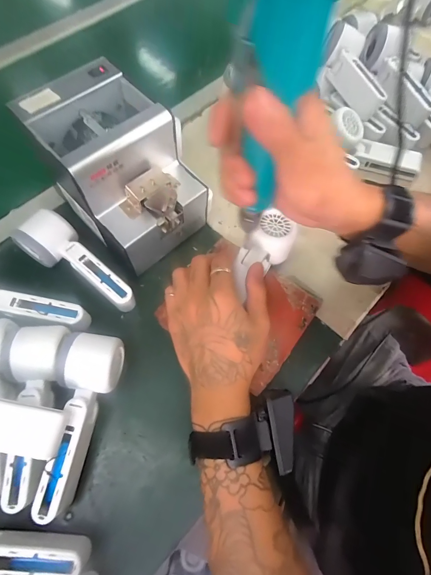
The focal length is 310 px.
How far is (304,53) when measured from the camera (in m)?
0.173

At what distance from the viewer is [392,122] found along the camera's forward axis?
462 mm

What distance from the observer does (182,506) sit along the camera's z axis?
0.331 metres

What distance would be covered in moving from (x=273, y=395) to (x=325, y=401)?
0.837 ft

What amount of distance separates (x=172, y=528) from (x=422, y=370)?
83.8cm

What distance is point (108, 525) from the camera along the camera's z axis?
299mm

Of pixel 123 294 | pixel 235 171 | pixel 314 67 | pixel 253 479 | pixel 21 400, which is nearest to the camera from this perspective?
pixel 314 67

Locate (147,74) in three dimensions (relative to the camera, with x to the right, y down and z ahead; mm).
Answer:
(-194, -609, 873)

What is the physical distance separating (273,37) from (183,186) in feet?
0.726

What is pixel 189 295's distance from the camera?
0.303m

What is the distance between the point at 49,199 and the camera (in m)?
0.435

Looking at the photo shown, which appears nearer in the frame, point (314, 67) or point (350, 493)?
point (314, 67)

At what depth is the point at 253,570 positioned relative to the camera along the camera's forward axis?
0.753 ft

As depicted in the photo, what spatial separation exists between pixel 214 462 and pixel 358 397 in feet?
0.970

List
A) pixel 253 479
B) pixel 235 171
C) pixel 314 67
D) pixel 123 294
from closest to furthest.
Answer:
pixel 314 67 → pixel 235 171 → pixel 253 479 → pixel 123 294

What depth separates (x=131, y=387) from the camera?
0.354m

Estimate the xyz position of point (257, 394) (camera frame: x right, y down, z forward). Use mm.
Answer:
(43, 108, 313)

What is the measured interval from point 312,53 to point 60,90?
0.885 feet

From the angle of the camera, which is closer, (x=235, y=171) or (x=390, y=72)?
(x=235, y=171)

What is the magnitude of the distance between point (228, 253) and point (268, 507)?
8.98 inches

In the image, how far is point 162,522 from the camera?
31.8 cm

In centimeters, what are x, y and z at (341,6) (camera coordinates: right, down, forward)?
(26.6, -59.4, 64.6)

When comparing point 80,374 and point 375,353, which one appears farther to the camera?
point 375,353
